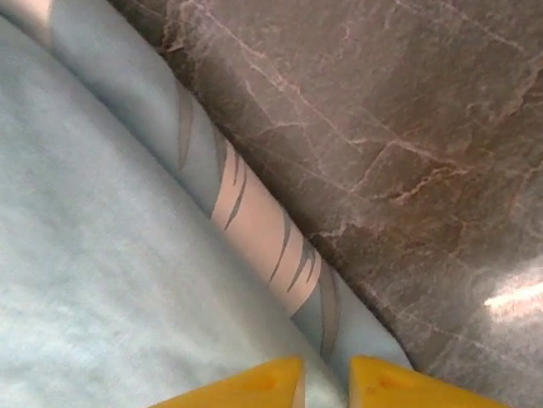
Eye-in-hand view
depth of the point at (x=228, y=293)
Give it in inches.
Roughly 3.9 in.

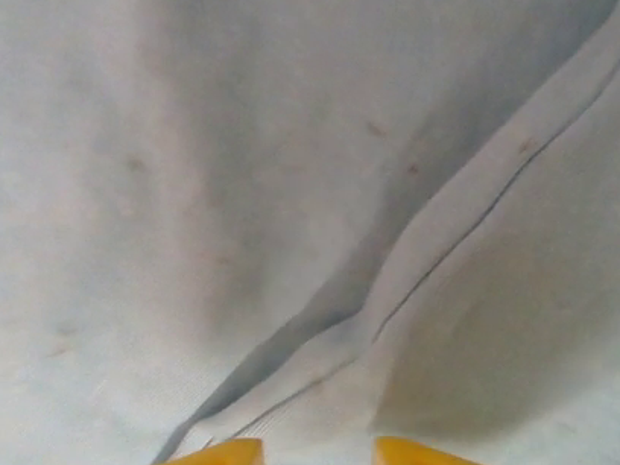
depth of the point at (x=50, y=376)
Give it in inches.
Roughly 5.4 in.

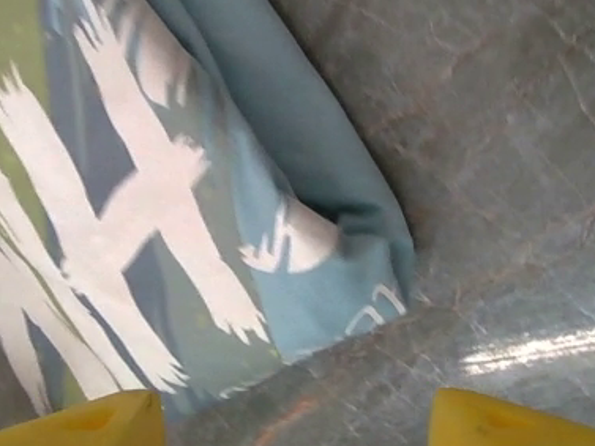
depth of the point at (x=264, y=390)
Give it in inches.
Roughly 10.2 in.

